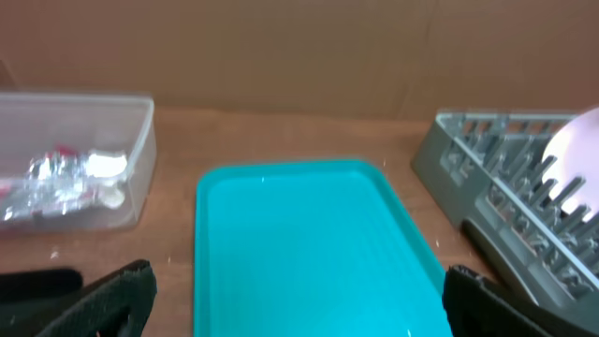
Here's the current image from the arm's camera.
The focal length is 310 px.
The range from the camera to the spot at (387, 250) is 41.7 cm.
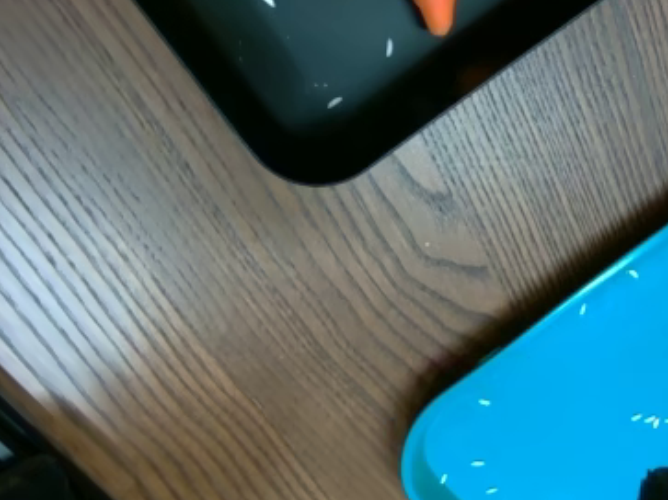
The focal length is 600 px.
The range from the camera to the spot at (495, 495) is 29.7 cm.
